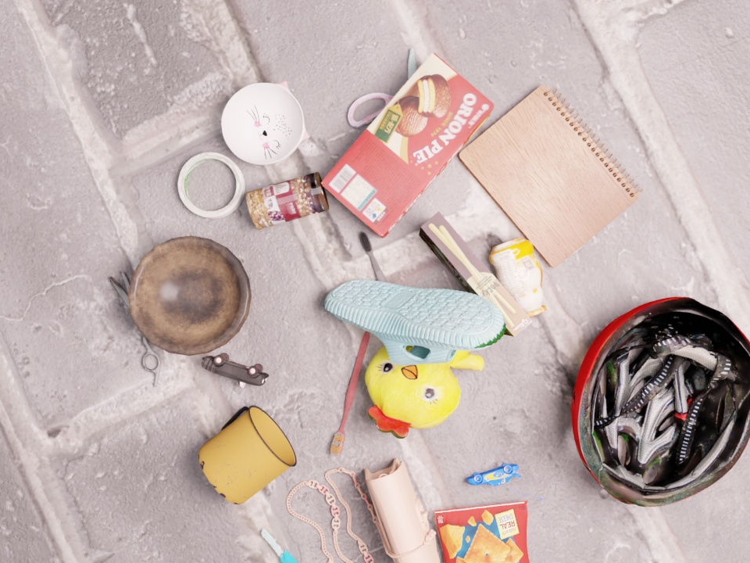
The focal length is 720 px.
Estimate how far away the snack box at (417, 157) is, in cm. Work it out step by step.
Opposite edges: (465, 78), (350, 211)
Actual size ≈ 24.2 cm
Size in the image = √((465 − 350)² + (211 − 78)²) = 176 px
Depth = focal length × actual size / size in the image = 720 × 24.2 / 176 = 99.0 cm
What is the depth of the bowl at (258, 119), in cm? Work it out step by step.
Opposite edges: (221, 123), (305, 124)
Actual size ≈ 11.9 cm
Size in the image = √((305 − 221)² + (124 − 123)²) = 84 px
Depth = focal length × actual size / size in the image = 720 × 11.9 / 84 = 102.0 cm
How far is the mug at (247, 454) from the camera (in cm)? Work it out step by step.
Opposite edges: (208, 481), (280, 428)
Actual size ≈ 12.3 cm
Size in the image = √((280 − 208)² + (481 − 428)²) = 89 px
Depth = focal length × actual size / size in the image = 720 × 12.3 / 89 = 99.5 cm
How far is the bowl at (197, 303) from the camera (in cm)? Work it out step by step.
Opposite edges: (127, 295), (251, 295)
Actual size ≈ 17.1 cm
Size in the image = 251 − 127 = 124 px
Depth = focal length × actual size / size in the image = 720 × 17.1 / 124 = 99.3 cm
